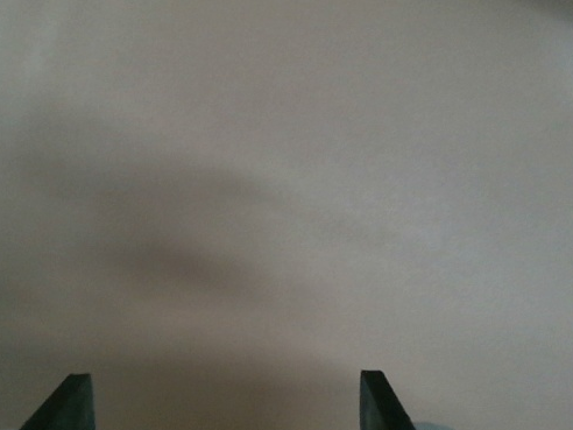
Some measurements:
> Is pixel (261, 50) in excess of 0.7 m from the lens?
no
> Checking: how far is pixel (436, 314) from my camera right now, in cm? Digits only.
33.3
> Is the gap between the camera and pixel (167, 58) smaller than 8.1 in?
no
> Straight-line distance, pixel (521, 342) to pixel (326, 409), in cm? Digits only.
15.0
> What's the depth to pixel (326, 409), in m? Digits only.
0.331
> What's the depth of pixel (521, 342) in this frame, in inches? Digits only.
13.3
